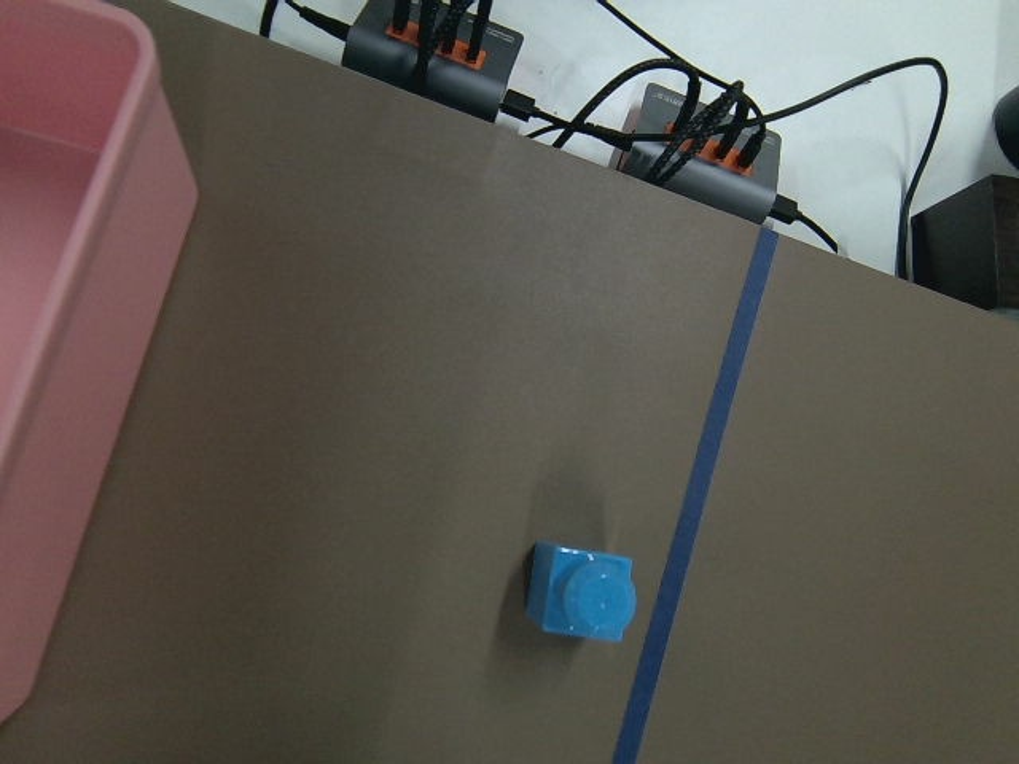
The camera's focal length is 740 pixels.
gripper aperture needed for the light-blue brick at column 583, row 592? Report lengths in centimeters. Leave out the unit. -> 3.2
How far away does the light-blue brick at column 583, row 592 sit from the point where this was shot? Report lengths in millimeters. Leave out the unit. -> 264
